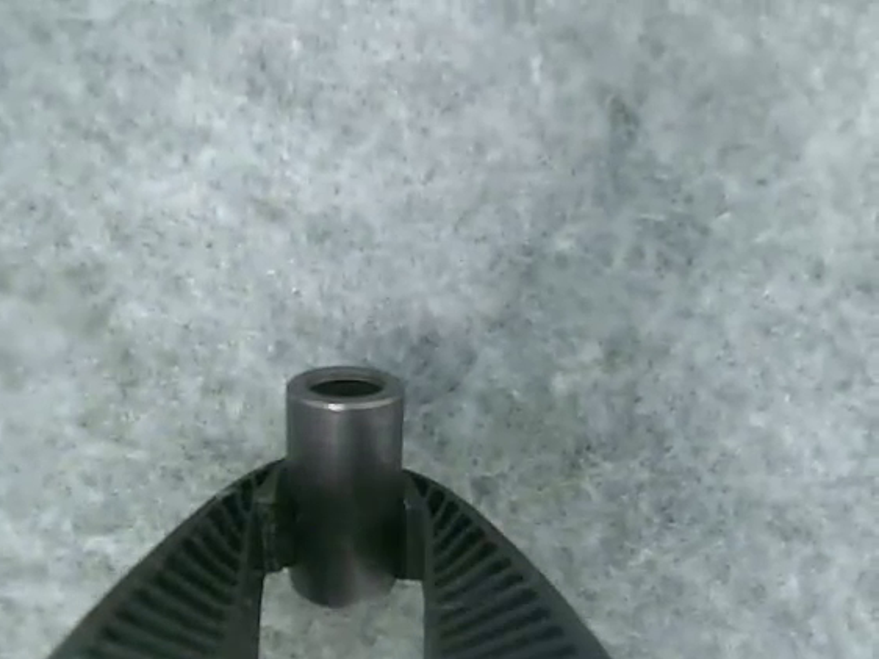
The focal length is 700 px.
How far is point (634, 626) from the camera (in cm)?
14.5
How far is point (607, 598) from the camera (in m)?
0.14
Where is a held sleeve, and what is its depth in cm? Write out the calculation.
Location: (343, 420)
Edges: (336, 366), (348, 605)
Size in pixels = √((348 - 336)² + (605 - 366)²) = 239 px
Physical size ≈ 4.0 cm
Distance = focal length × physical size / size in pixels = 700 × 4.0 / 239 = 11.7 cm
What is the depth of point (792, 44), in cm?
15.6
